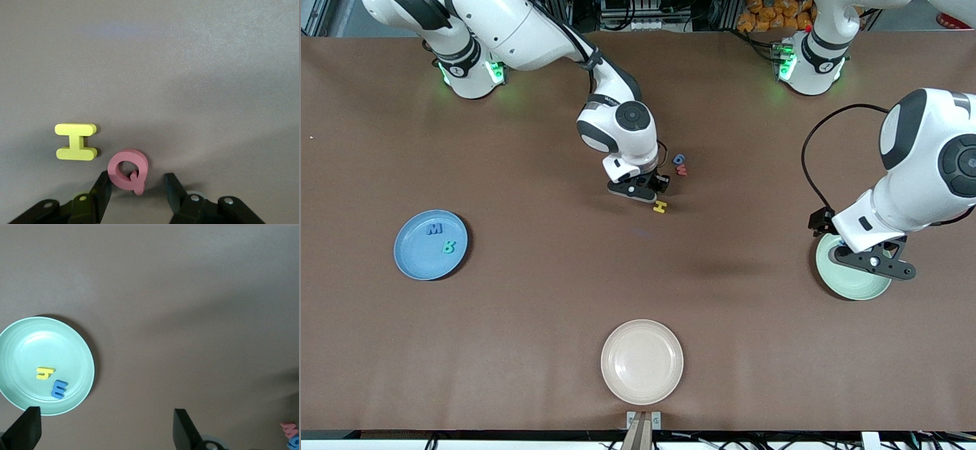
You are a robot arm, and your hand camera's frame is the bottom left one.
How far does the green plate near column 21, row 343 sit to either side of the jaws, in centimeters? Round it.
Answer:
left 19 centimeters
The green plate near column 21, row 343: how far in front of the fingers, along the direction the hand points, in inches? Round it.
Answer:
11 inches
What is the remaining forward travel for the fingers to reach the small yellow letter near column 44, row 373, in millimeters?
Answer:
282 millimeters
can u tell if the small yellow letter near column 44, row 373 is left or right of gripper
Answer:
left
